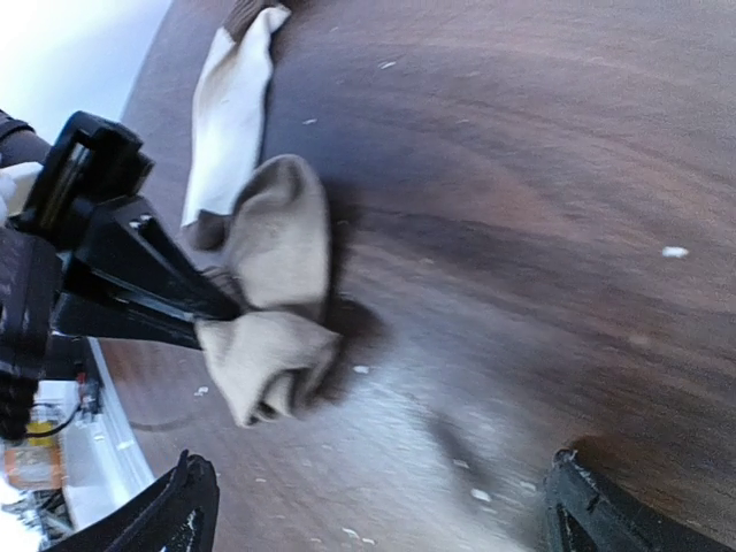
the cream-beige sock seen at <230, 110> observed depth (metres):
0.223
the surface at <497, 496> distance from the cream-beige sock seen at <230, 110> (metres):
0.247
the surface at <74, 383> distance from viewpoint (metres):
0.388
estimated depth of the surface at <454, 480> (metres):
0.111
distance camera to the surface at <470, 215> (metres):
0.119
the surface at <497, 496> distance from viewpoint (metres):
0.101
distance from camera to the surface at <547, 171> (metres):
0.105
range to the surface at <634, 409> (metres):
0.082
